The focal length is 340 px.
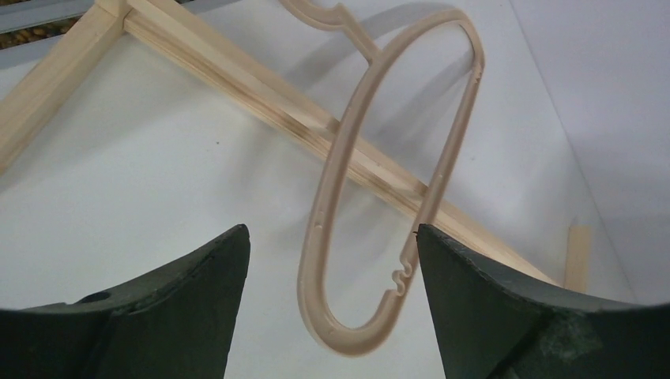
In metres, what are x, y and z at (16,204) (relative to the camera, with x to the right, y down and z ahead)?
(-0.164, 0.007, 0.173)

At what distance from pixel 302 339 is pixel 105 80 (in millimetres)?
216

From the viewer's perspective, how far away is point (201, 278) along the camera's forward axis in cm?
9.7

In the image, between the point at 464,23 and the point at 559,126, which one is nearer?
the point at 464,23

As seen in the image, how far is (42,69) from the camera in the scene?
16.9 centimetres

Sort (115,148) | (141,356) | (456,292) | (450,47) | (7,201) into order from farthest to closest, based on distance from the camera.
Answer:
(450,47), (115,148), (7,201), (456,292), (141,356)

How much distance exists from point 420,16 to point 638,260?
1.875 feet

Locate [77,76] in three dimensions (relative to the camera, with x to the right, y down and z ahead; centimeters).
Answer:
(-14.4, -6.4, 18.7)

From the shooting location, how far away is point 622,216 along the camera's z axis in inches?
22.18

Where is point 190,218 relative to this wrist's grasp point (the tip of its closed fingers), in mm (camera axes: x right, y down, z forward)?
(-93, 0, 70)

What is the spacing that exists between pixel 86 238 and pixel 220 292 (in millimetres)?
126

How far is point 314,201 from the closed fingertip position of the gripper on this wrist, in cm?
6.5

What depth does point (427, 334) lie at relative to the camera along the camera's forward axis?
1.056 feet

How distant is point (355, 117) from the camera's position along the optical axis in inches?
9.47

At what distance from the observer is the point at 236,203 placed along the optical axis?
237mm

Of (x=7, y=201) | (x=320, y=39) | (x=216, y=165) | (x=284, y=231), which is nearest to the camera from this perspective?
(x=7, y=201)

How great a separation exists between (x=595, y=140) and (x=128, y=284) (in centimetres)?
64.9

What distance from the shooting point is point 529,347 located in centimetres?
6.4

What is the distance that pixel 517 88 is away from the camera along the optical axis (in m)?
0.484

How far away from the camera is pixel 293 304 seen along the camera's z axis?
25.1cm

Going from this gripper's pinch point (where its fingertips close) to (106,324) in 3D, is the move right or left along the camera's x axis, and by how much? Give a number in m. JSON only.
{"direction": "left", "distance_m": 0.038}

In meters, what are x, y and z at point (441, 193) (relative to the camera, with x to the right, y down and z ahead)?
(0.087, 0.002, 0.283)

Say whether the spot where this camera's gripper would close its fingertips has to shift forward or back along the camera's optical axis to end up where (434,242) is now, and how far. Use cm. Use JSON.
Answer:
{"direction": "back", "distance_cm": 2.4}

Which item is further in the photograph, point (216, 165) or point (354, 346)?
point (216, 165)

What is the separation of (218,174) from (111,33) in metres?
0.100

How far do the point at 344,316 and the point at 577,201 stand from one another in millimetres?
480

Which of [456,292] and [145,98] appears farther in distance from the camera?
[145,98]
